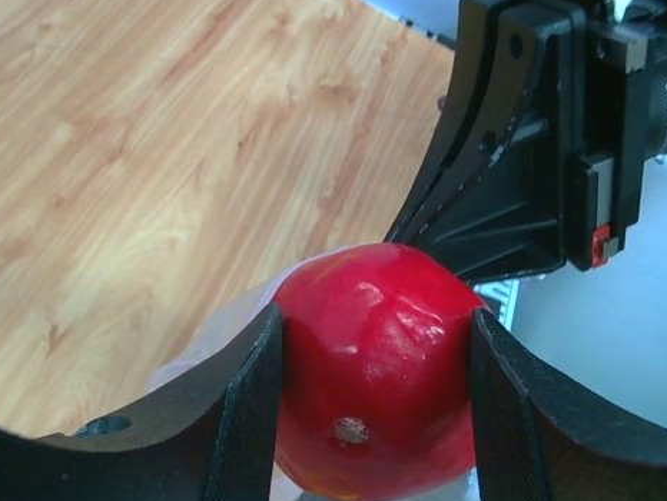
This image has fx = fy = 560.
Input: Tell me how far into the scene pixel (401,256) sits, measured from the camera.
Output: Somewhere near 14.7 centimeters.
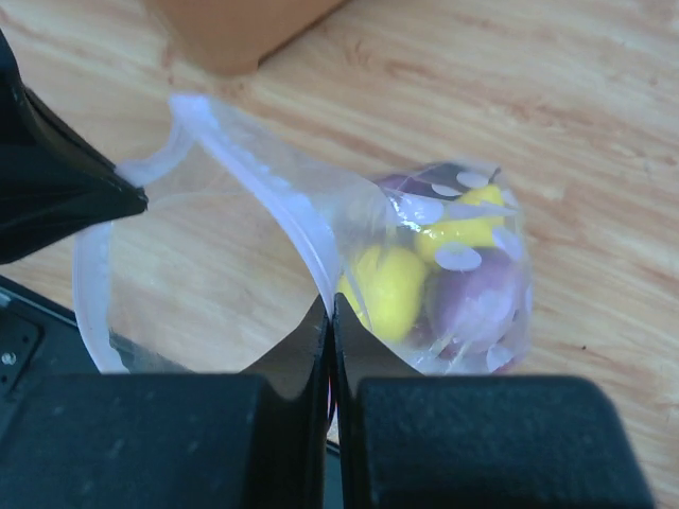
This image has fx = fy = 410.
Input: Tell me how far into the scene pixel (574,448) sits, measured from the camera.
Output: Somewhere near 3.0 centimeters.
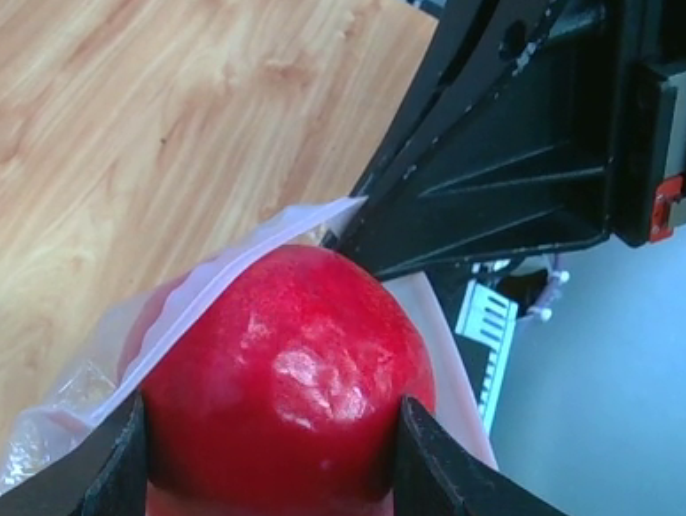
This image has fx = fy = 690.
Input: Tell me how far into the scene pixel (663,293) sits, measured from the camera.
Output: Somewhere near 62.8 centimeters.
